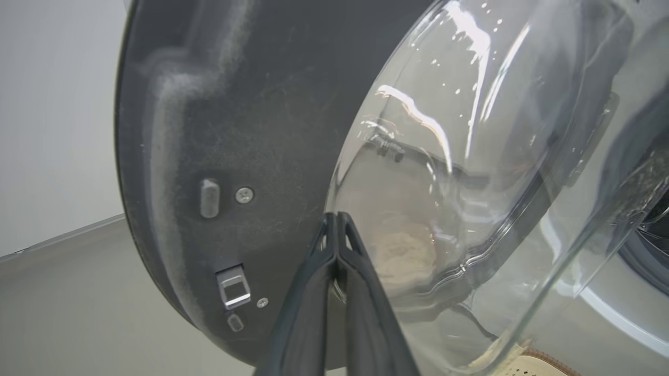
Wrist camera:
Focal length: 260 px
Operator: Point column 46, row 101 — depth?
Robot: 50.1 centimetres
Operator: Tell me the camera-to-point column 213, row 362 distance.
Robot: 47.4 centimetres
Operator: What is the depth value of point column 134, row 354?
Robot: 47.4 centimetres
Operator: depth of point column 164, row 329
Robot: 51.2 centimetres
